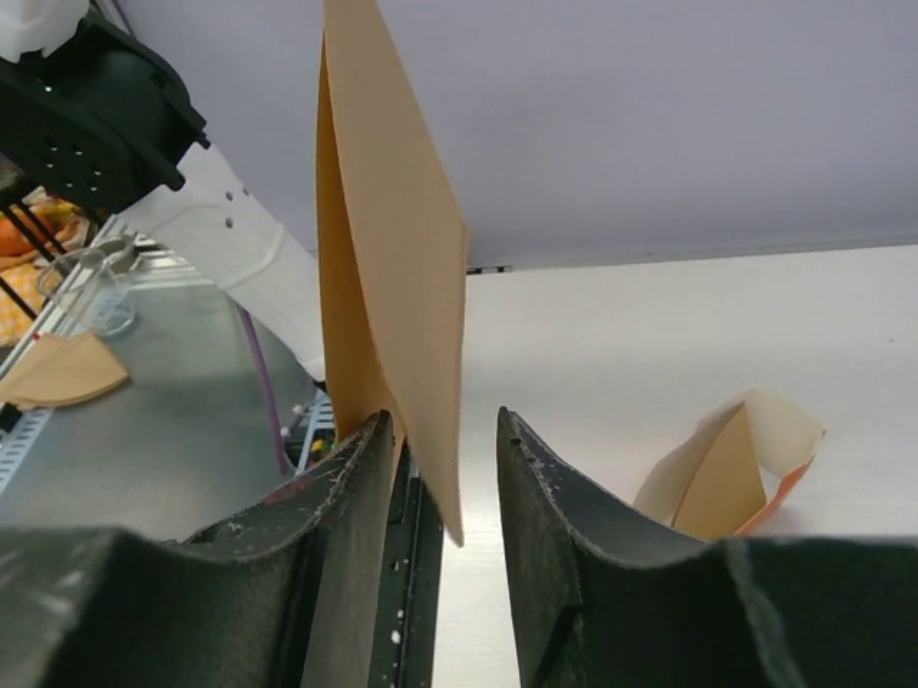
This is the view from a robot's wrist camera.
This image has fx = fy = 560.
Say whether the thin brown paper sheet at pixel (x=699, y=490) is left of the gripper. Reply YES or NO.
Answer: NO
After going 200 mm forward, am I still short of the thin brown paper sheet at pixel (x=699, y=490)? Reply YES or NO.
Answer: NO
